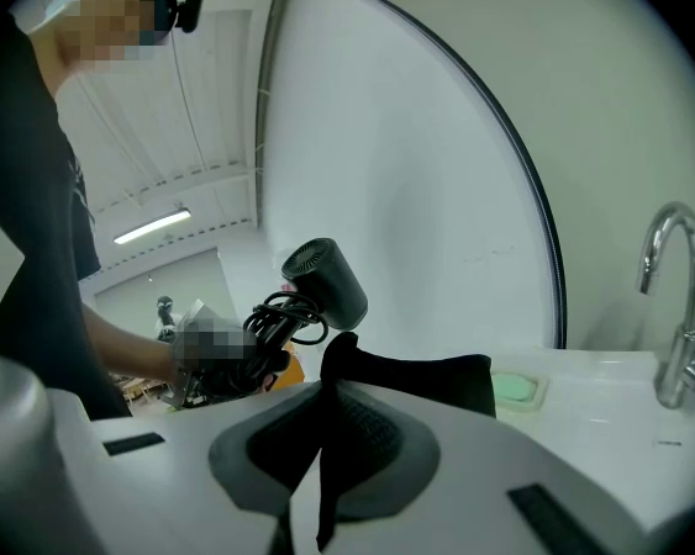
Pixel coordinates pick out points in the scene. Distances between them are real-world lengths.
Prompt: Tell me how far it is between the point at 266,172 and the point at 263,170. Answer in a sentence.
Response: The distance separating the point at 266,172 and the point at 263,170 is roughly 0.19 m.

Prompt: Compare the point at 210,246 with the point at 395,242: which one is closer to the camera? Answer in a sentence.
Response: Between the point at 210,246 and the point at 395,242, the lens is nearest to the point at 395,242.

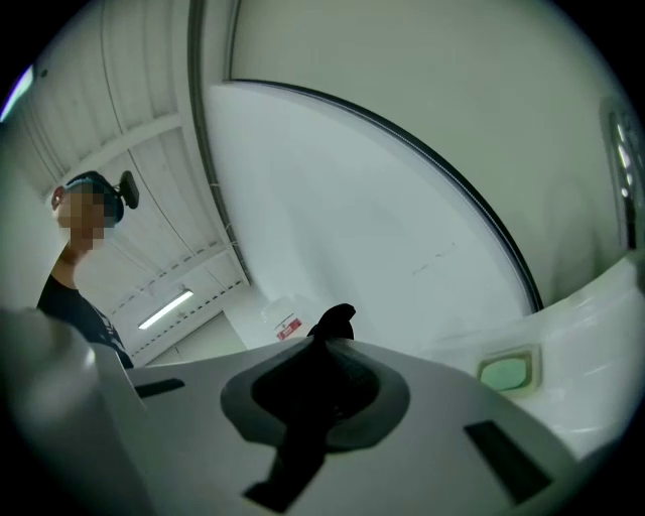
Prompt: Tell me how far it is between the point at 343,160 and the point at 462,214. Answer in a sentence.
Response: The distance separating the point at 343,160 and the point at 462,214 is roughly 0.24 m.

Prompt: Compare the point at 194,337 with the point at 343,160: which one is closer to the camera? Answer in a sentence.
Response: Between the point at 194,337 and the point at 343,160, the lens is nearest to the point at 343,160.

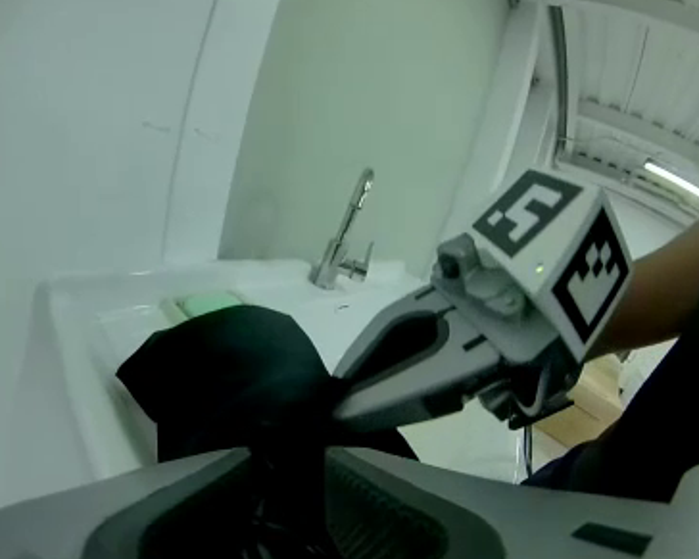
Prompt: Tell me how far it is between the point at 507,162 and the point at 290,162. Answer in a sentence.
Response: The distance separating the point at 507,162 and the point at 290,162 is roughly 1.58 m.

Prompt: Compare the point at 502,243 with the point at 507,162: which one is closer to the camera? Answer in a sentence.
Response: Between the point at 502,243 and the point at 507,162, the lens is nearest to the point at 502,243.

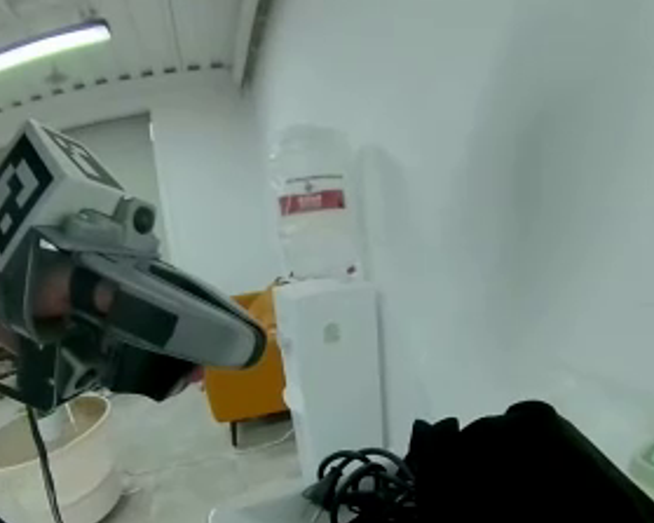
Prompt: Tell me how far it is between the point at 179,97 and the point at 587,80. Answer in a sentence.
Response: The distance separating the point at 179,97 and the point at 587,80 is roughly 4.10 m.

Prompt: Compare the point at 179,97 with the point at 312,519: which one is closer to the camera? Answer in a sentence.
Response: Between the point at 179,97 and the point at 312,519, the lens is nearest to the point at 312,519.

